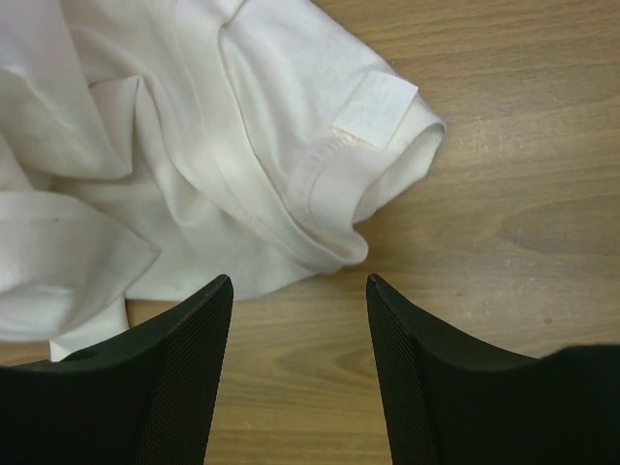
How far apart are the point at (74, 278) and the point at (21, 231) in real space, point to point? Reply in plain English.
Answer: The distance is about 0.033 m.
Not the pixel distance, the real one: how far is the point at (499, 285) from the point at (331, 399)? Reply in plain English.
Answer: It comes to 0.110 m.
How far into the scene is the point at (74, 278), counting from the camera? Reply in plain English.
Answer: 0.156 m, roughly.
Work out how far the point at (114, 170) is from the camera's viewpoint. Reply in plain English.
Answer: 0.177 m.
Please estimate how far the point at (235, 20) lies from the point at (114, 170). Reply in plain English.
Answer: About 0.089 m, straight-line.
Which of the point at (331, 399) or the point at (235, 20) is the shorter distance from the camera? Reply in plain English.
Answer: The point at (235, 20), by the look of it.
